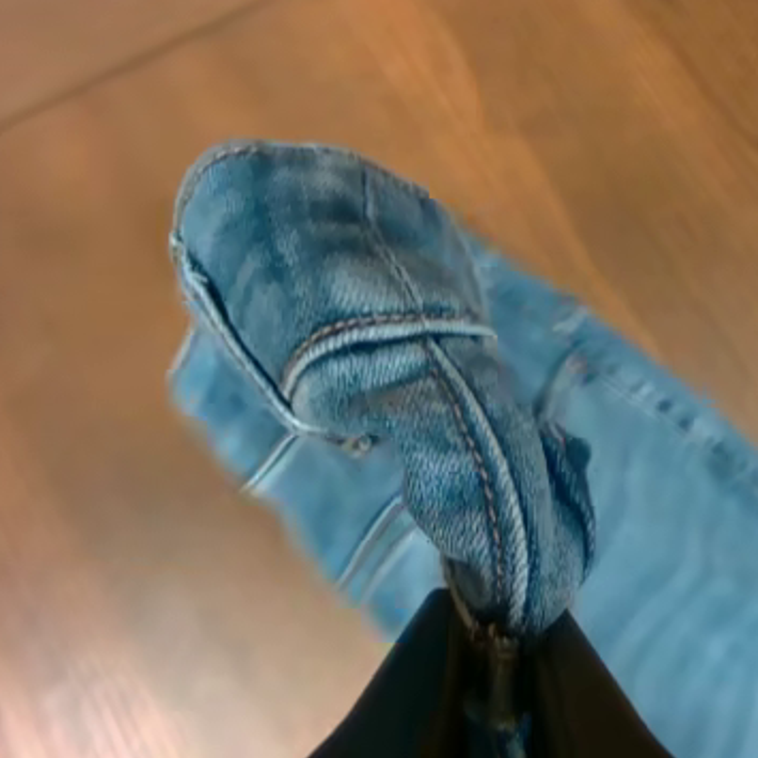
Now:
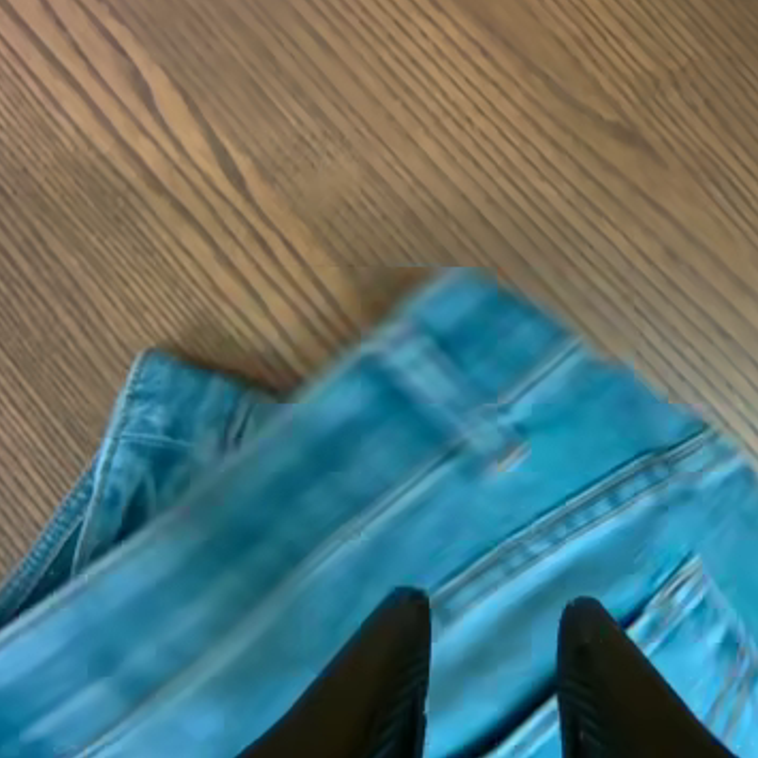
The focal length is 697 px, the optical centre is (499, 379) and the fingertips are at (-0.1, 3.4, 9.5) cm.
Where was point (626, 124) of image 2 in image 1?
out of view
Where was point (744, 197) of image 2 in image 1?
out of view
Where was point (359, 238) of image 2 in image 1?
[576, 186]
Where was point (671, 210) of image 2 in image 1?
out of view
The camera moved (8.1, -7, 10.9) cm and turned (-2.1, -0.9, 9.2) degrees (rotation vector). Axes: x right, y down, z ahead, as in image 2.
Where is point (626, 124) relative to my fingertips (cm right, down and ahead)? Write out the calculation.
Same point in image 1: out of view, so can't triangulate
Depth by eye ≈ 26.6 cm
Right of the camera = (x − centre x) × depth / focal length = (626 − 499) × 26.6 / 697 = 4.8 cm
Down from the camera = (y − centre y) × depth / focal length = (124 − 379) × 26.6 / 697 = -9.7 cm
Offset = (right, down, depth) − fingertips = (4.8, -9.7, 26.6) − (-0.1, 3.4, 9.5) = (4.9, -13.1, 17.1) cm
Between the fingers? no
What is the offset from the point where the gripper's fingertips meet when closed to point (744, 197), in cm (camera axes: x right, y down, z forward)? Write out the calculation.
Same point in image 1: out of view, so can't triangulate
Depth by eye ≈ 26.5 cm
Right of the camera = (x − centre x) × depth / focal length = (744 − 499) × 26.5 / 697 = 9.3 cm
Down from the camera = (y − centre y) × depth / focal length = (197 − 379) × 26.5 / 697 = -6.9 cm
Offset = (right, down, depth) − fingertips = (9.3, -6.9, 26.5) − (-0.1, 3.4, 9.5) = (9.4, -10.3, 17.0) cm
Between the fingers? no
